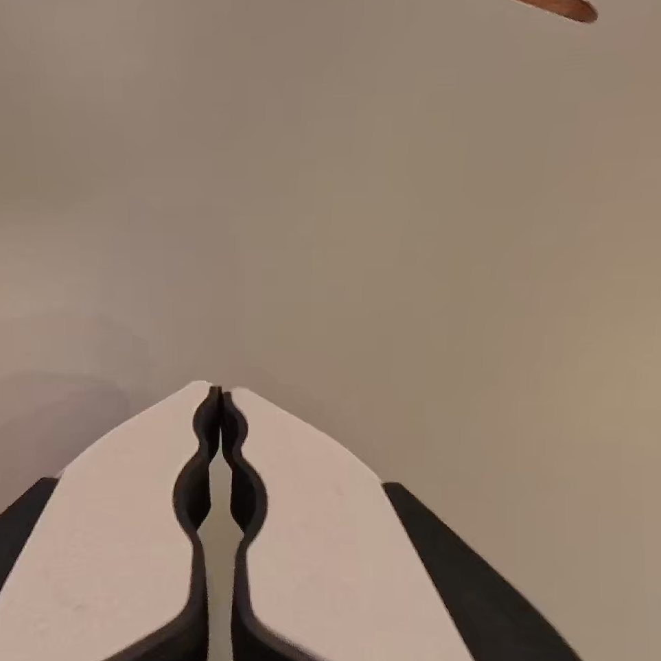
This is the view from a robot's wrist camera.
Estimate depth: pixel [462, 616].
7.2 centimetres.
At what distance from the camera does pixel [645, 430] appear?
22.7 centimetres.
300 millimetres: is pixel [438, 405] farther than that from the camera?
Nope.
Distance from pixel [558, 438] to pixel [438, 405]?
4.5 centimetres.
